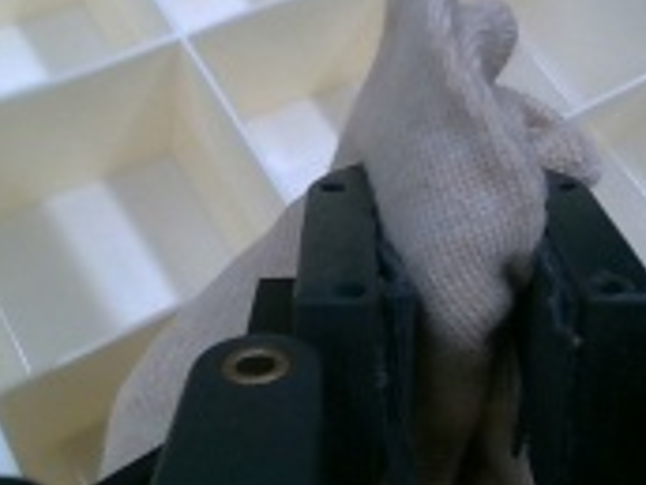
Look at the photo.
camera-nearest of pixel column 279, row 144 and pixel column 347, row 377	pixel column 347, row 377
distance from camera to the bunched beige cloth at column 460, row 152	8.4 cm
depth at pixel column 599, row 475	7.5 cm
